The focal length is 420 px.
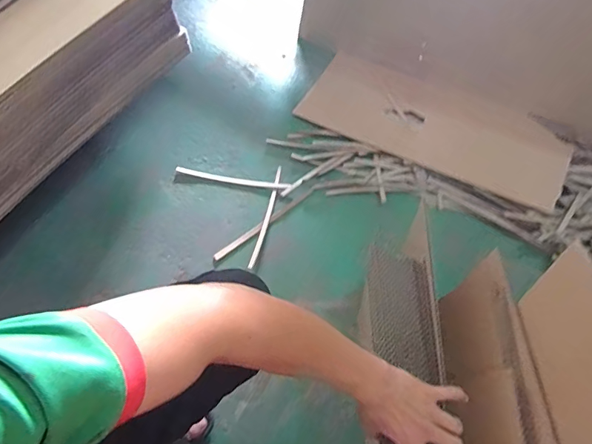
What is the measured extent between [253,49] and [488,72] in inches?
25.63

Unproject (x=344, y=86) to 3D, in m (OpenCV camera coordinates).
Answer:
(0.136, -0.389, 1.231)

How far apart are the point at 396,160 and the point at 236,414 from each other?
2.291 ft

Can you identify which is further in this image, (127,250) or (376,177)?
(376,177)

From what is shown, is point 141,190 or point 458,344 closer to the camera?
point 458,344

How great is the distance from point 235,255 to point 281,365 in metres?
0.56

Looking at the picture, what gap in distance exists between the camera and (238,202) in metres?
1.00

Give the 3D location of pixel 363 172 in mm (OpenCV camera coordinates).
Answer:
(165, -123, 1066)

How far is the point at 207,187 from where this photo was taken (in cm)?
101.9

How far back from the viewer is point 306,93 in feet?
3.93

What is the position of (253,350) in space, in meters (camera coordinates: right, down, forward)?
(-0.037, 0.109, 0.360)

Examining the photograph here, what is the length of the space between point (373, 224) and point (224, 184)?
371 mm

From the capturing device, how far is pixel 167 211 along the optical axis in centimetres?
96.5

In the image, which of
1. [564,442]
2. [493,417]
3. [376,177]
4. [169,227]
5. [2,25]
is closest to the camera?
[564,442]

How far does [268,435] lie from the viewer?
791mm

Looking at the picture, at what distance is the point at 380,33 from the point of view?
118.4 cm

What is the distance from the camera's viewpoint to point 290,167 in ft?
3.46

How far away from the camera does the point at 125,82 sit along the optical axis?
90.6 cm

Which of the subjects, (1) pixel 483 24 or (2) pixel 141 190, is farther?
(1) pixel 483 24

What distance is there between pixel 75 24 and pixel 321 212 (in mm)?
636

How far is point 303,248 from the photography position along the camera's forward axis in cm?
96.9

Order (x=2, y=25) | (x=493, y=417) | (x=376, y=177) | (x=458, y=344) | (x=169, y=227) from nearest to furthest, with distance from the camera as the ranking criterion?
(x=493, y=417)
(x=458, y=344)
(x=2, y=25)
(x=169, y=227)
(x=376, y=177)

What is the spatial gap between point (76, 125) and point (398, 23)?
33.87 inches
